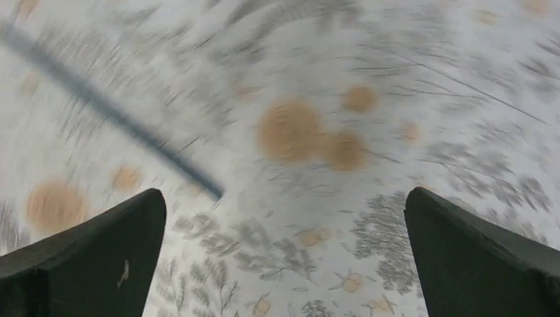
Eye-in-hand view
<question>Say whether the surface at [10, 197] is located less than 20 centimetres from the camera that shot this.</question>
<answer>Nope</answer>
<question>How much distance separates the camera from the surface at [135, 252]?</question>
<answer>12.1 centimetres</answer>
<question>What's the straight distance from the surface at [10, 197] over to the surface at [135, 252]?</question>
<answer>23.0 centimetres</answer>
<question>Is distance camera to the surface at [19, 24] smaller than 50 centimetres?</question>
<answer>Yep</answer>
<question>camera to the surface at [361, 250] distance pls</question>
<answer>31.0 centimetres</answer>
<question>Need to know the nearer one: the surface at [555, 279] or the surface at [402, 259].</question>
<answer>The surface at [555, 279]</answer>
